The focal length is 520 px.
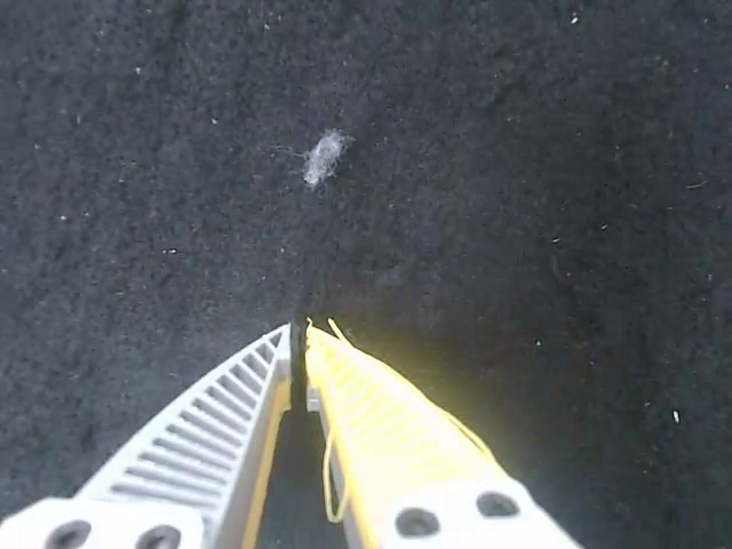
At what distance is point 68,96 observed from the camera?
0.479ft

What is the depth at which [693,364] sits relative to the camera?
0.484ft

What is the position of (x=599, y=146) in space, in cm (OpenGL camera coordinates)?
(7.1, 3.5, -15.1)

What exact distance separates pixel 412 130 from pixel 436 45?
0.087 feet

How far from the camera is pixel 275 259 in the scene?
0.145m

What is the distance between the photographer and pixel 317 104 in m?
0.149

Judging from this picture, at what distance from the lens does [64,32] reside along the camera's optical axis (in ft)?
0.484

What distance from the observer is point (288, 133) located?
0.148 m

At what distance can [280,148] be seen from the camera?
0.483ft

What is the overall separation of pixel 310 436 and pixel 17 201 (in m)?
0.102

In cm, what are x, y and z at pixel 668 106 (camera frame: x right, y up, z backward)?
(9.2, 4.7, -15.3)

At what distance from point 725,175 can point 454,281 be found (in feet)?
0.277

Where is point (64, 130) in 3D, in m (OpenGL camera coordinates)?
(-0.080, 0.038, -0.145)

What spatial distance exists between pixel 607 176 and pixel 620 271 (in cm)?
2.7

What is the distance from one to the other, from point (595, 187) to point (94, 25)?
0.150 metres

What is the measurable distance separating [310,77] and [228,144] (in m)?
0.030

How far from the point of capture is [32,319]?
0.141 meters

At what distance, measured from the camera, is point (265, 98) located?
0.486 ft
